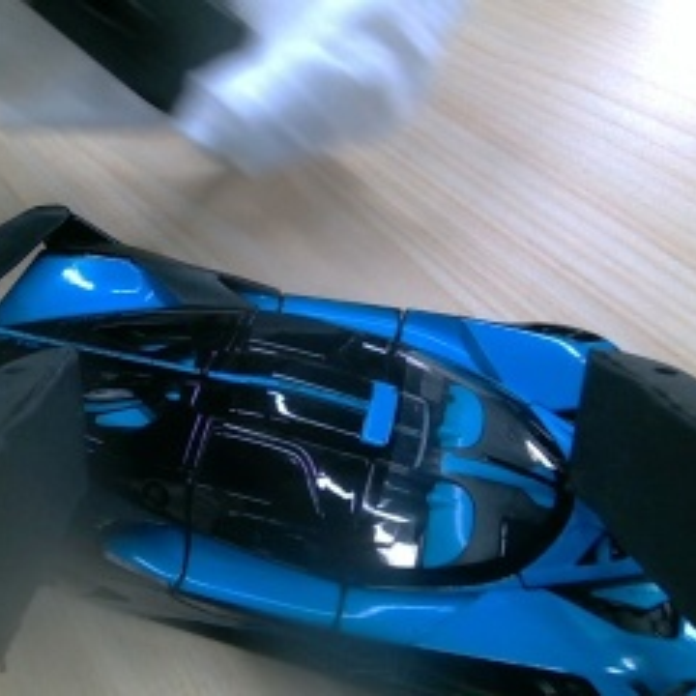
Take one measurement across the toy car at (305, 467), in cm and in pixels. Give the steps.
Actual size ≈ 5.9 cm
Endpoints: (268, 627), (344, 302)
Size in the image = √((344 − 268)² + (627 − 302)²) = 334 px
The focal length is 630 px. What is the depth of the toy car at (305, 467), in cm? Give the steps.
Depth = focal length × actual size / size in the image = 630 × 5.9 / 334 = 11.1 cm
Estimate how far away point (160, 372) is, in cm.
11.1
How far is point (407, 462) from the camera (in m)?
0.100
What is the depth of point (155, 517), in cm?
10.2
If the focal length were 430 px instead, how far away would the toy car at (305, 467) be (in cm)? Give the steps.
Depth = focal length × actual size / size in the image = 430 × 5.9 / 334 = 7.6 cm
